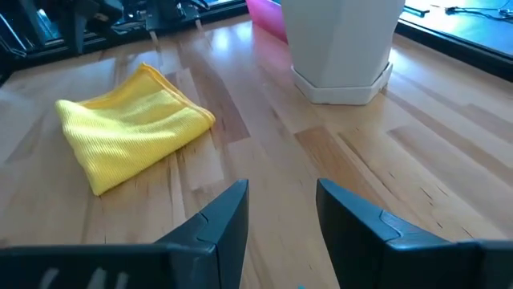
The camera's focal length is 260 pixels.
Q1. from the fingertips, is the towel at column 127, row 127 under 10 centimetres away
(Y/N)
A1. N

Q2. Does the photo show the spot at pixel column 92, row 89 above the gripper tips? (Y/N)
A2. Y

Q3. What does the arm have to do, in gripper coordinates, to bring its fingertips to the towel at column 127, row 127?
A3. left 17.8 centimetres, down 3.5 centimetres, forward 21.4 centimetres

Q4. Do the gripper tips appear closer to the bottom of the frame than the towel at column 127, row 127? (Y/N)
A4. Y

